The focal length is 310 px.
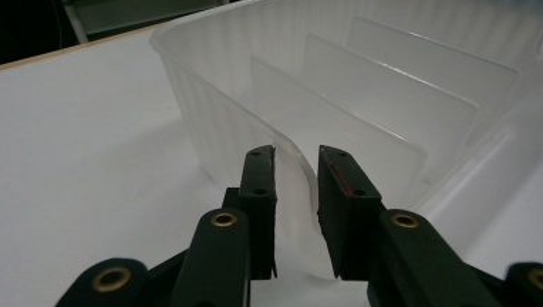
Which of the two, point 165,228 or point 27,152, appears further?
point 27,152

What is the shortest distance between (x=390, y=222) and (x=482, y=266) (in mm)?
135

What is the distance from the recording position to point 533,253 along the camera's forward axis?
172 mm

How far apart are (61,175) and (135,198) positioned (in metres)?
0.061

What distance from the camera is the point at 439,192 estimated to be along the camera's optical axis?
0.201 meters

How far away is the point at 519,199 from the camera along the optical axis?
0.198m

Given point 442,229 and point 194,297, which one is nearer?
point 194,297

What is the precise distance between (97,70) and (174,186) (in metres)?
0.197

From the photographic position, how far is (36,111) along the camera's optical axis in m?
0.263

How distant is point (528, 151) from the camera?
231 mm

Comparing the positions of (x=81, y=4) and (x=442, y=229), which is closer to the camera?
(x=442, y=229)

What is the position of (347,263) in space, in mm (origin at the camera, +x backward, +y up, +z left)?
(-80, -29, -20)

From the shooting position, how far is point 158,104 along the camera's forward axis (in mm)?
273

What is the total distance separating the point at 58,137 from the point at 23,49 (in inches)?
57.04

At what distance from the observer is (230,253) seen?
0.197 feet

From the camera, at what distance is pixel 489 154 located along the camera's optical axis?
0.228 m

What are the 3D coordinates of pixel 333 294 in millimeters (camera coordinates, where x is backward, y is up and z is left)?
(-153, -71, -31)

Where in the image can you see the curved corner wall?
[199,105]
